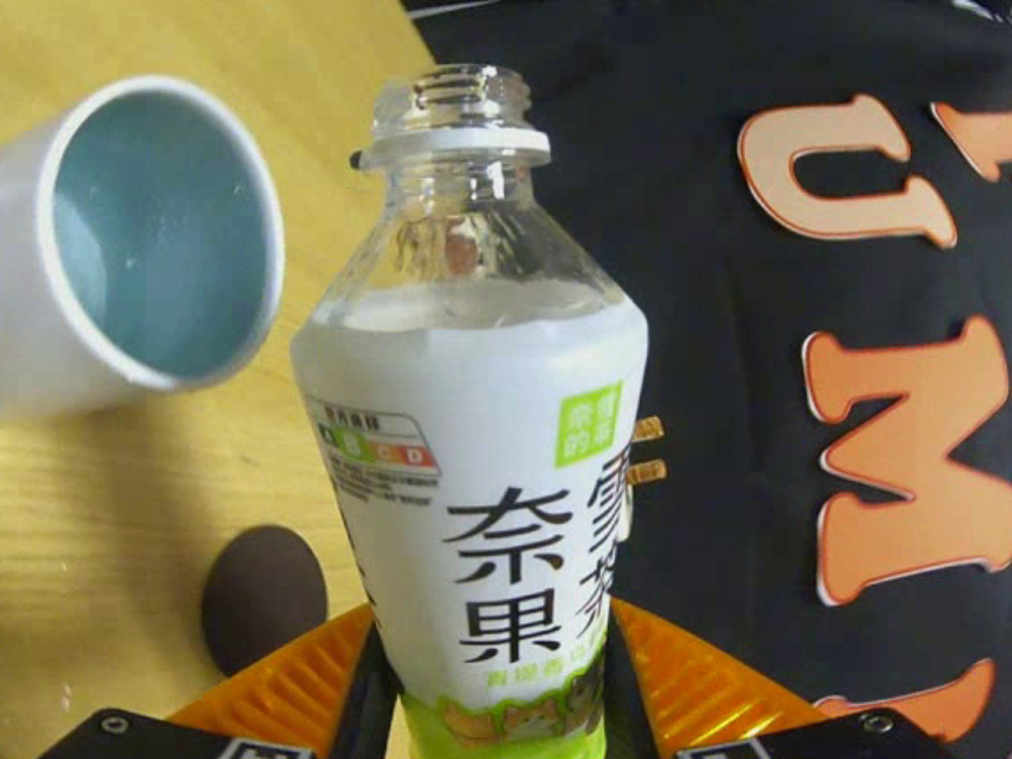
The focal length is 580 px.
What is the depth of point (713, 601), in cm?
53.7
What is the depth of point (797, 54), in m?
0.742
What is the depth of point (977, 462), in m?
0.494
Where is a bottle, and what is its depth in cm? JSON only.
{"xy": [467, 346], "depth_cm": 7.2}
